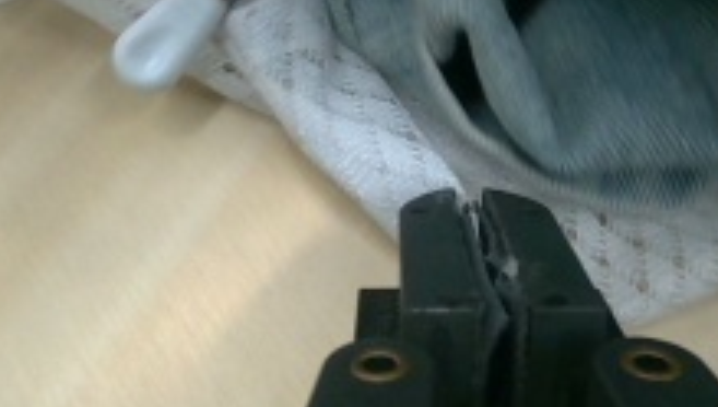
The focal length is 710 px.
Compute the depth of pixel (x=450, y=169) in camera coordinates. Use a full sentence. Pixel (x=450, y=169) lies at roughly 0.104 m from the camera.
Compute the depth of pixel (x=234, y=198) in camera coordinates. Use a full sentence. Pixel (x=234, y=198) lies at roughly 0.121 m from the camera.
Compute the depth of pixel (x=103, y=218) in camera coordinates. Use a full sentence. Pixel (x=103, y=218) lies at roughly 0.119 m from the camera.
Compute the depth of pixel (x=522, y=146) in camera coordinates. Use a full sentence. Pixel (x=522, y=146) lies at roughly 0.101 m from the camera.
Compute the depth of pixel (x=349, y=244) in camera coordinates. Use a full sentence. Pixel (x=349, y=244) lies at roughly 0.104 m from the camera.
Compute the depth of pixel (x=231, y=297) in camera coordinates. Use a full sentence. Pixel (x=231, y=297) lies at roughly 0.115 m from the camera.
